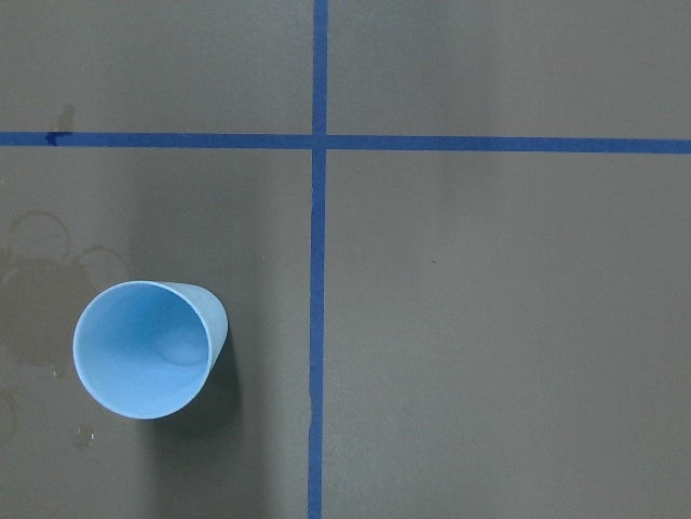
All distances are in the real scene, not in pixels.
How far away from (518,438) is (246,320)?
0.704ft

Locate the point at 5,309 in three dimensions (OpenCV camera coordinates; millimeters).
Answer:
(-244, 37, 356)

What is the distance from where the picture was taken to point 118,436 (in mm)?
362

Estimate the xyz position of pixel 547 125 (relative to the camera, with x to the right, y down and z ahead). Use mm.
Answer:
(142, -93, 351)

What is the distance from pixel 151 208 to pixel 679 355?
39.3 centimetres

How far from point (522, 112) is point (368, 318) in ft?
0.593

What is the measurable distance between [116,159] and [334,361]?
0.211m

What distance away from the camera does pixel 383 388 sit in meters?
0.359

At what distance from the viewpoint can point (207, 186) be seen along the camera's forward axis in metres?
0.353

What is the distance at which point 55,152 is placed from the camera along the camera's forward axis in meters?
0.351

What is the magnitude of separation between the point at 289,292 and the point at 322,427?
3.97 inches

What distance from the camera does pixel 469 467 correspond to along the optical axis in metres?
0.362

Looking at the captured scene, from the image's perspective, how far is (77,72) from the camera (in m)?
0.349

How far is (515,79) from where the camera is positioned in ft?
1.145

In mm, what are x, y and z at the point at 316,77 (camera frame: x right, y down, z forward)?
(-20, -126, 349)

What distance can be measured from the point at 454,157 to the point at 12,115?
31.3cm

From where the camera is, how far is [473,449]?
1.185 feet

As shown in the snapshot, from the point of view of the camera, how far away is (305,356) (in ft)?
1.176
